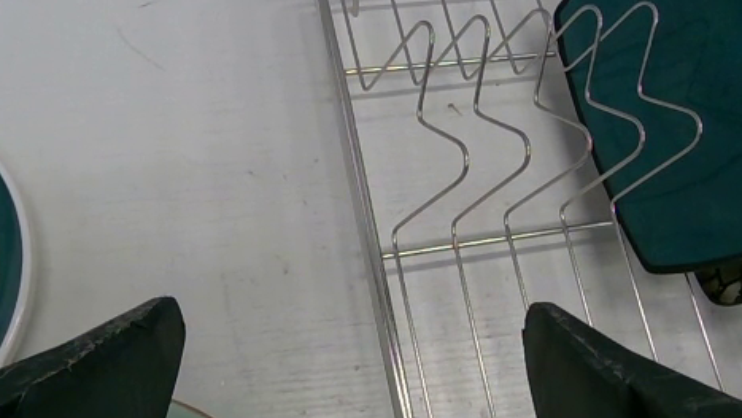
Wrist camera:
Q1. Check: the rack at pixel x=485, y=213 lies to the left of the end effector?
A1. no

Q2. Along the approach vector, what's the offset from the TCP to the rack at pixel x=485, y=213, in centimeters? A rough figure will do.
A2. 16 cm

